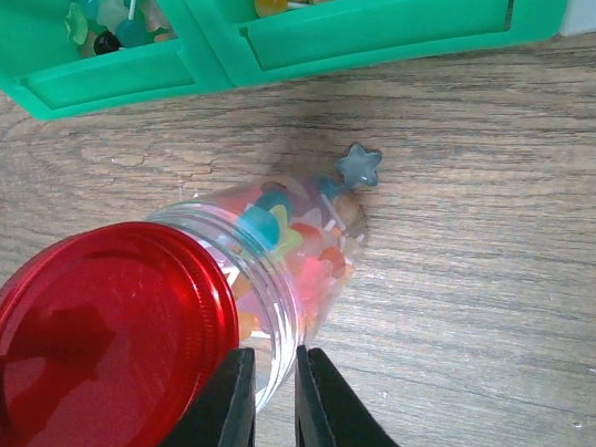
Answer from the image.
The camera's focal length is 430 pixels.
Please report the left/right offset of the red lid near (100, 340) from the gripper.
Around 3.8 centimeters left.
